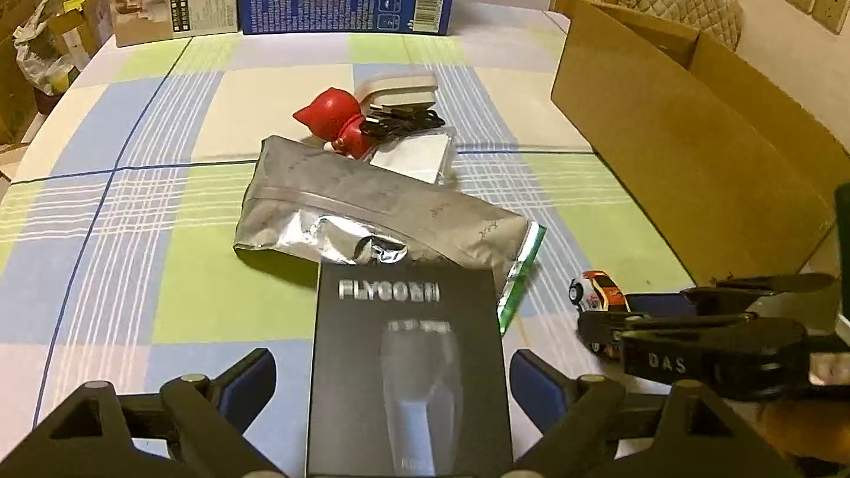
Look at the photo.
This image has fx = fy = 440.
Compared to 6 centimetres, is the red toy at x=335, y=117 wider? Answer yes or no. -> no
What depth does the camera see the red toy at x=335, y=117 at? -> Roughly 32.9 centimetres from the viewpoint.
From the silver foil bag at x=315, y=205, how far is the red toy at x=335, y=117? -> The distance is about 11.7 centimetres.
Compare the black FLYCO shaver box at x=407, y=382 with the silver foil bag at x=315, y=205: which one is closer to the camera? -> Going with the black FLYCO shaver box.
